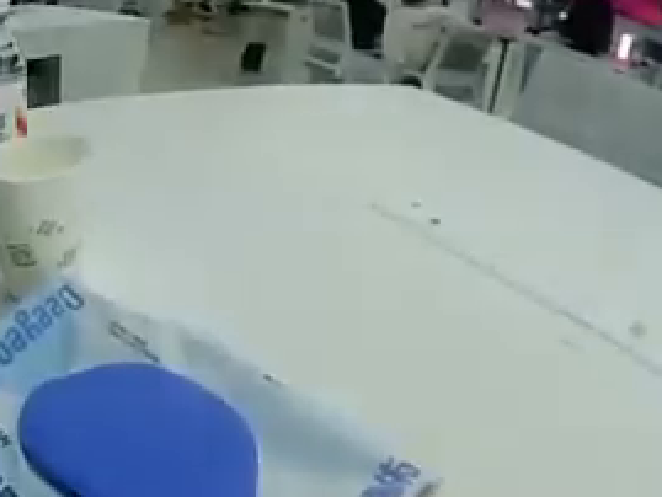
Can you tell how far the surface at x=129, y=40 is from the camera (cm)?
Maybe 185.9 cm.
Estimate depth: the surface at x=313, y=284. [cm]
34.0 cm.
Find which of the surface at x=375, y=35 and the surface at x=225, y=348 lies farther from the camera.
The surface at x=375, y=35 is the farther one.
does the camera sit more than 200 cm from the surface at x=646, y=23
Yes.
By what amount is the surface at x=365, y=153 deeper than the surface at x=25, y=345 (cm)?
My estimate is 39.0 cm.
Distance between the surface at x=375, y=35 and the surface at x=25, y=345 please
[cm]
roughly 342.2 cm
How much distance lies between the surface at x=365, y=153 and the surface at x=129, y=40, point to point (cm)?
Approximately 167.3 cm.
